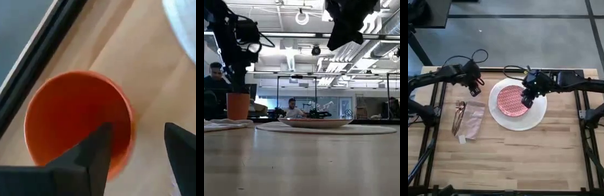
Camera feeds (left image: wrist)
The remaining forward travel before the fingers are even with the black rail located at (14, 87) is 14 centimetres.
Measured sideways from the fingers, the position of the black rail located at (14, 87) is 17 centimetres left.
